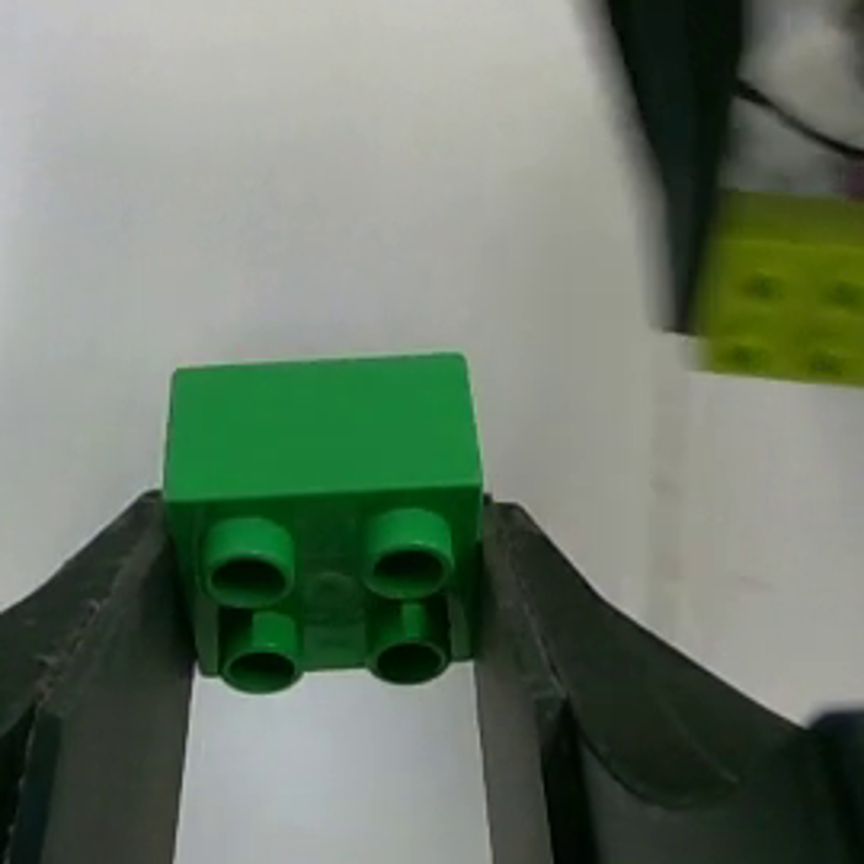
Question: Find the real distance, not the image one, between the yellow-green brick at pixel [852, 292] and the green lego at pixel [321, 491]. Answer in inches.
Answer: About 5.7 inches, straight-line.

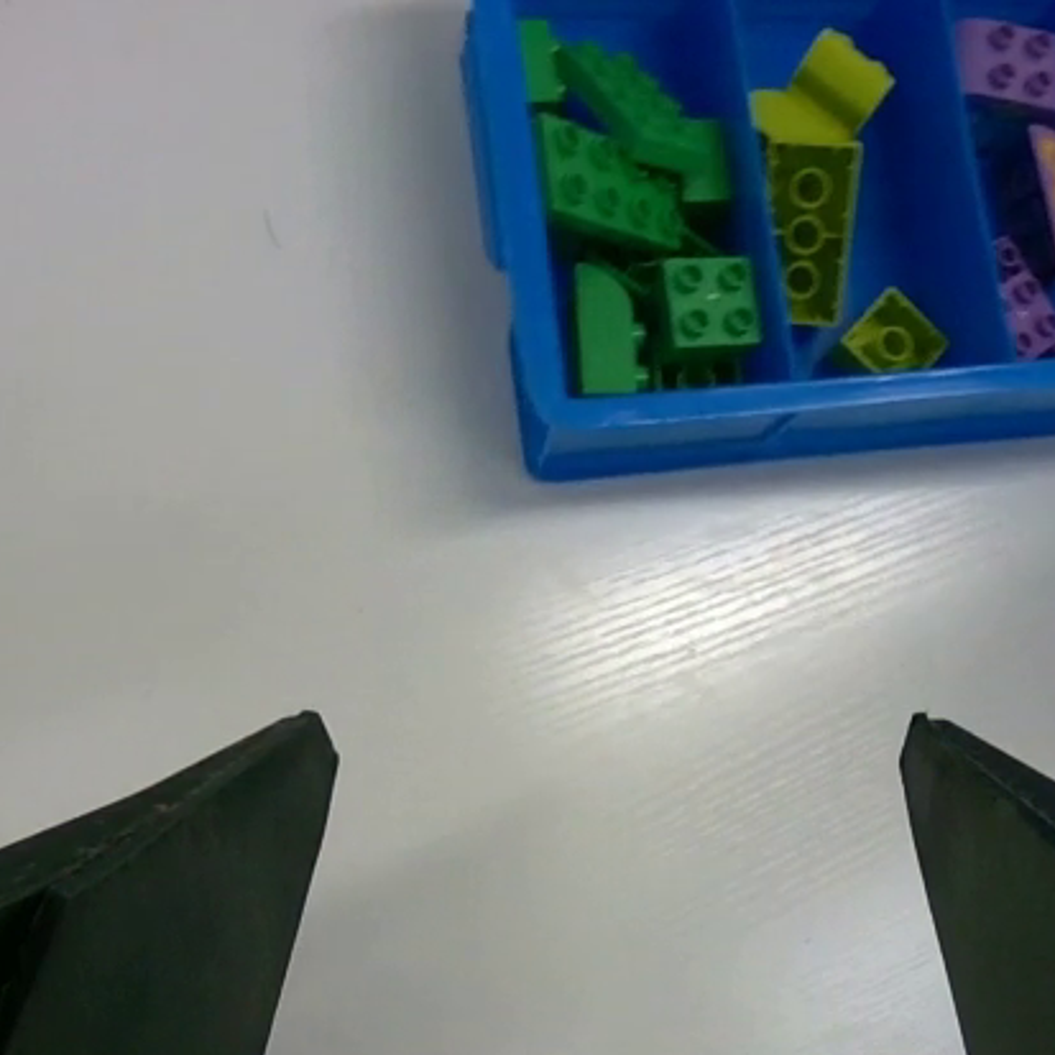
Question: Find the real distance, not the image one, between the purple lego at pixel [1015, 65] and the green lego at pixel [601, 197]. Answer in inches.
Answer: About 7.3 inches, straight-line.

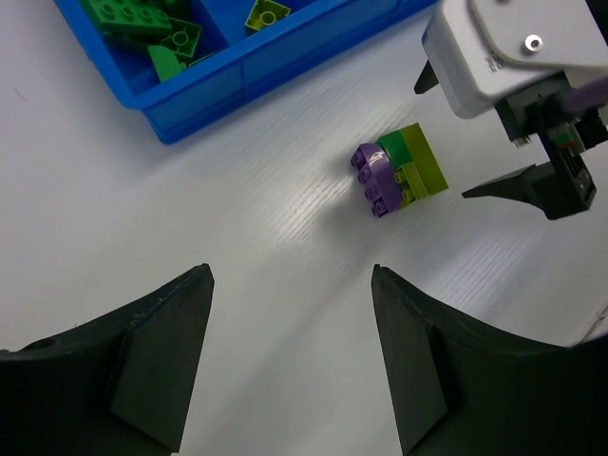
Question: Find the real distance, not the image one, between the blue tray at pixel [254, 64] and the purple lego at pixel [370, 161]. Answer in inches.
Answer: About 4.8 inches, straight-line.

